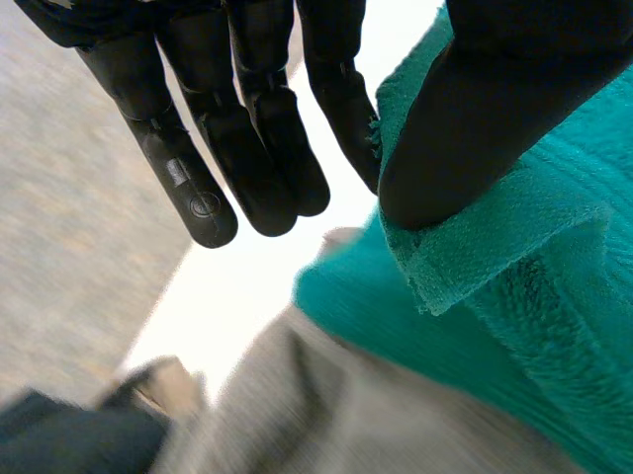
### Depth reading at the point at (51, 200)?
~20.0 inches

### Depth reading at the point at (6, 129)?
~18.7 inches

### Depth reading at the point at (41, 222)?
~19.9 inches

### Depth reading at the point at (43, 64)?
~18.9 inches

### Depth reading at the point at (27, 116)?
~18.9 inches

